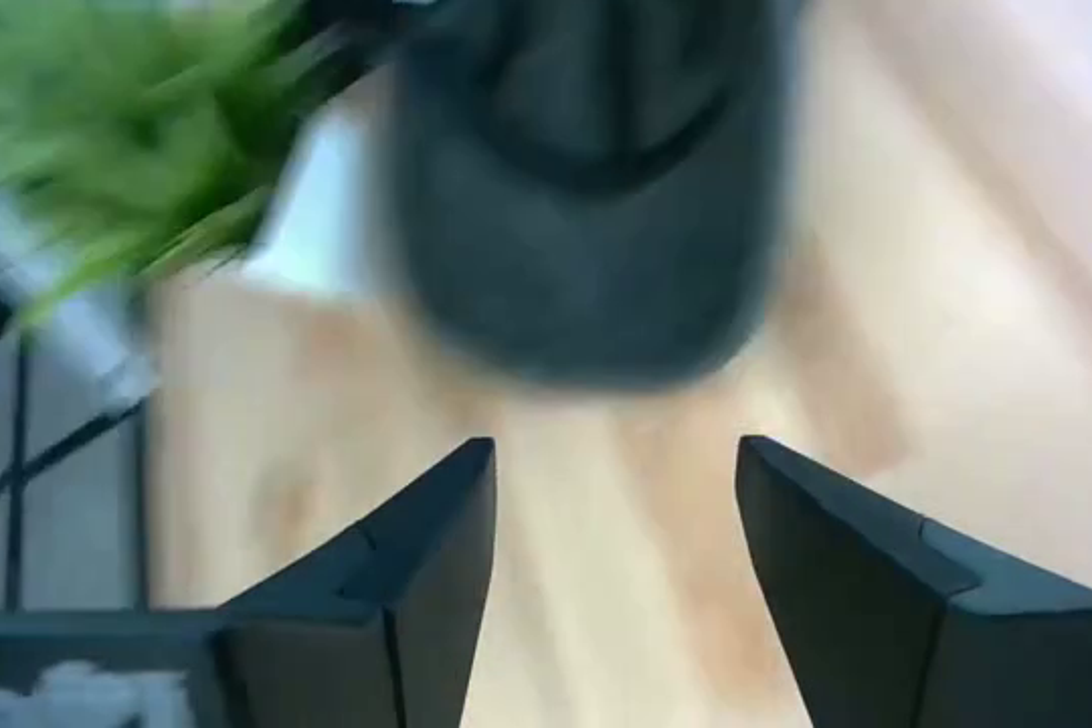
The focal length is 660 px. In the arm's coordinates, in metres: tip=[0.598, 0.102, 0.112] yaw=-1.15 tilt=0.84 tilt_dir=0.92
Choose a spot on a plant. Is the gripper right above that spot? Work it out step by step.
Plant: at (106, 112)
Where the gripper would land: (767, 535)
Offset right in the picture: about -0.148 m
Offset up in the picture: about 0.115 m
Picture right, in the arm's axes = (cos(yaw), sin(yaw)) = (cos(-1.15), sin(-1.15)) = (0.408, -0.913)
Picture up, in the arm's axes = (-sin(yaw), cos(yaw)) = (0.913, 0.408)
Move = offset right * picture right + offset up * picture up = -0.148 * (0.408, -0.913) + 0.115 * (0.913, 0.408) = (0.045, 0.182) m
Target = tip + move = (0.598, 0.102) + (0.045, 0.182) = (0.643, 0.284) m
Length of the move = sqrt(0.045^2 + 0.182^2) = 0.187 m
Lined up (within 0.02 m)? 0.187 >= 0.02, so no
